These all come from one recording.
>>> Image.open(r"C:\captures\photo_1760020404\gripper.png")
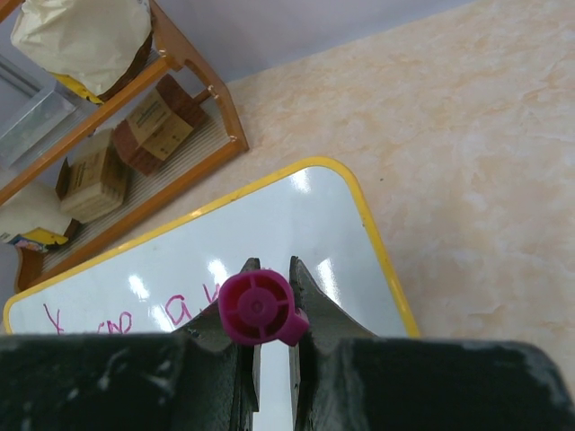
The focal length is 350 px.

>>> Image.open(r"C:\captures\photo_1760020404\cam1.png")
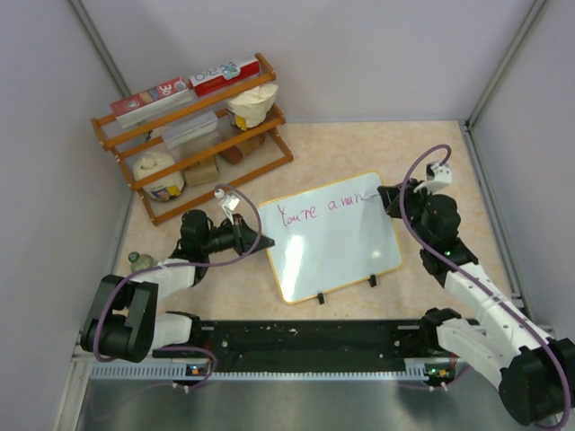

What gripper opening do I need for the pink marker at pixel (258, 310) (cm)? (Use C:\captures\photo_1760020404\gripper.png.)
1.7
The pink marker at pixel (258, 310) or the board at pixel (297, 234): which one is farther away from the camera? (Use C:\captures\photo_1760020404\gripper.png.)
board
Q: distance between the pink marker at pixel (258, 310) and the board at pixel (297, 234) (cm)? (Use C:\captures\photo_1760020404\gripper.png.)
13.6
